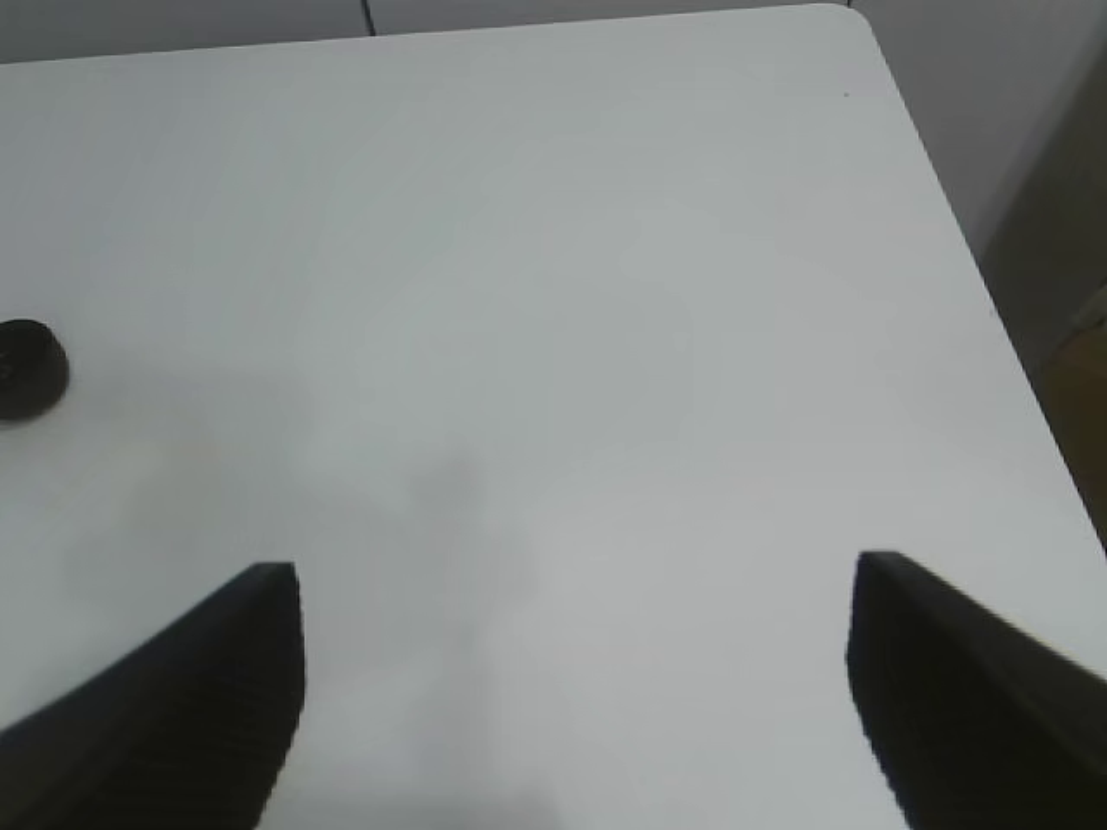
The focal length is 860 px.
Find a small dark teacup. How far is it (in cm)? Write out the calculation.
Location: (28, 370)
Edge pixels: (35, 320), (35, 417)
Apparent span = 417 - 320 = 97 px
True span ≈ 4.7 cm
Distance from the camera = focal length · true span / apparent span = 860 · 4.7 / 97 = 41.7 cm
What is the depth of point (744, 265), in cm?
48.7
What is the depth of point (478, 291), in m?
0.473
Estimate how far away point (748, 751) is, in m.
0.330
